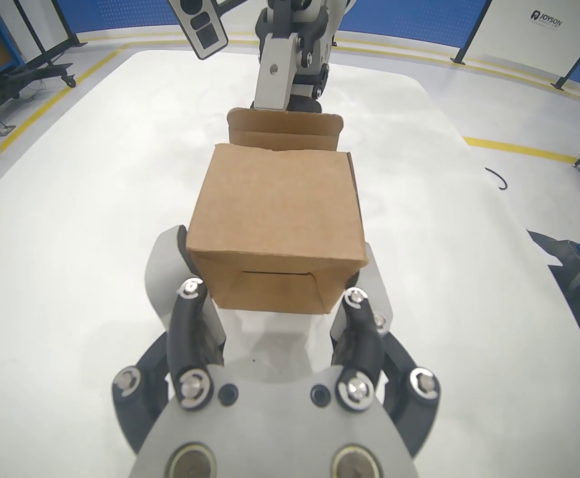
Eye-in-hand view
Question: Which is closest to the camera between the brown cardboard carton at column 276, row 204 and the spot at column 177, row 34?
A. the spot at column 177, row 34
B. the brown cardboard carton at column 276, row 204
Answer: B

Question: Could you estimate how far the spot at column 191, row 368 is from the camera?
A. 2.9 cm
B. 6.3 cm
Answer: B

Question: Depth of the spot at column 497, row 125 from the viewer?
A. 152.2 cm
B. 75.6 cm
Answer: A

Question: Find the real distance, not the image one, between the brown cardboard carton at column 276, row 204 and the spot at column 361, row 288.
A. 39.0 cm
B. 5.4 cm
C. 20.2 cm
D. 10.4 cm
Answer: B

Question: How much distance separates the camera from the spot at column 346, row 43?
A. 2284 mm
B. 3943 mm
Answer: A

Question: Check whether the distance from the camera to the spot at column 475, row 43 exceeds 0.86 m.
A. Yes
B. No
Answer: A

